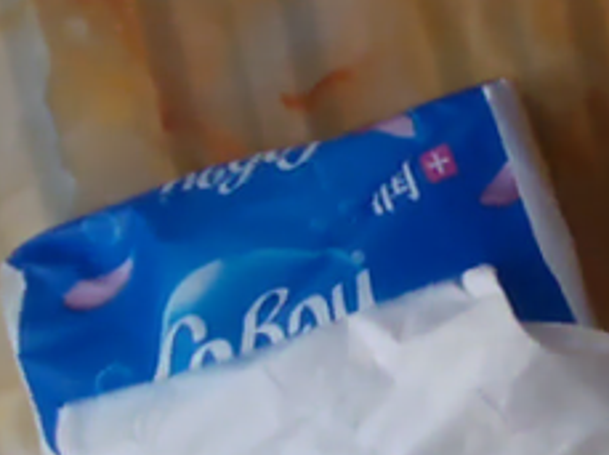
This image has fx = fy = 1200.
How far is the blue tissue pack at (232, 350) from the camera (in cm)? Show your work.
Actual size ≈ 14.1 cm
Endpoints: (40, 426), (562, 221)
Size in the image = √((562 − 40)² + (426 − 221)²) = 561 px
Depth = focal length × actual size / size in the image = 1200 × 14.1 / 561 = 30.2 cm
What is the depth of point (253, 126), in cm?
34.4
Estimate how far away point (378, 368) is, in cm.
29.0
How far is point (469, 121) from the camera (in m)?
0.299
